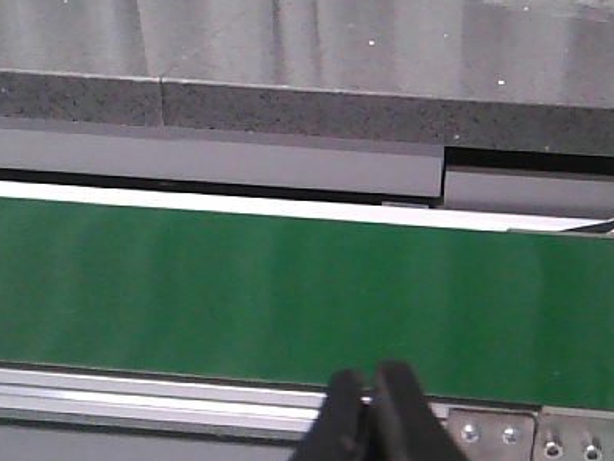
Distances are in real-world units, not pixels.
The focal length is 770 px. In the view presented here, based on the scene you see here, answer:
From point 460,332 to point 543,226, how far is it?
282 millimetres

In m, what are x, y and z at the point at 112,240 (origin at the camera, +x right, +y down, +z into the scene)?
(-0.102, 0.005, 0.416)

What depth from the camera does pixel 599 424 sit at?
28.7 cm

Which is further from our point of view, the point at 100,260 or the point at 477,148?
the point at 477,148

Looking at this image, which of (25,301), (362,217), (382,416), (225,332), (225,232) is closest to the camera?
(382,416)

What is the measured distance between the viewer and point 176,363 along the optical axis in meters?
0.321

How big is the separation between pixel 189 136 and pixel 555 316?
36.8 centimetres

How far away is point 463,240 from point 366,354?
4.60 inches

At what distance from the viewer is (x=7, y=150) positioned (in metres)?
0.658

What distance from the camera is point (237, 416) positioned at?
31.3 cm

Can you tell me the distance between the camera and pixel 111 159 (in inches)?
25.54

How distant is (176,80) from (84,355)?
31.9cm

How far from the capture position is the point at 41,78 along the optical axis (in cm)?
61.2

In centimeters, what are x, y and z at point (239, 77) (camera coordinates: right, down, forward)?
(-5.3, -12.1, 60.8)

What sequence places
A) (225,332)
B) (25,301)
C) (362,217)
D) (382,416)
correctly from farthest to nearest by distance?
(362,217) > (25,301) > (225,332) > (382,416)

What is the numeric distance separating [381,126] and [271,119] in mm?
85

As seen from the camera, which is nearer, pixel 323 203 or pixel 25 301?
pixel 25 301

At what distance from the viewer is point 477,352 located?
1.063ft

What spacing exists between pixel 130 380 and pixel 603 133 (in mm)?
404

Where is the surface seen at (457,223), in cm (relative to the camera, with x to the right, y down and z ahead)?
(11.8, -0.5, 59.4)

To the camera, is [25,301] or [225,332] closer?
[225,332]

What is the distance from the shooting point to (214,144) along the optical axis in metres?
0.629

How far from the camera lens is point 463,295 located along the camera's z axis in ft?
1.201
